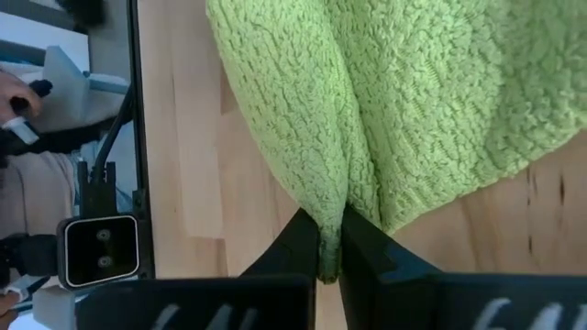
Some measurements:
Tell me if pixel (559, 28) is nearer to the camera than 3 centimetres.
Answer: Nope.
In this image, is the towel at (327, 233) over 6 centimetres away from the camera?
Answer: Yep.
Measured from the camera, is pixel (559, 39) farther than pixel (237, 193)?
Answer: Nope.
Which of pixel (165, 160) and pixel (430, 199) is the camera farther from?
Answer: Pixel (165, 160).
